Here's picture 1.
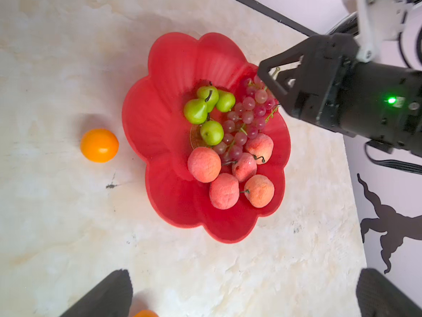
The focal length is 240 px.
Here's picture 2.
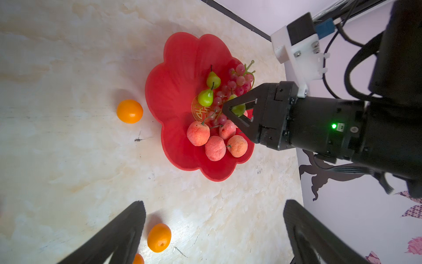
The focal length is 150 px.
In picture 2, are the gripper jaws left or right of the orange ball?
right
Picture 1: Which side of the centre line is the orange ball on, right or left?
left
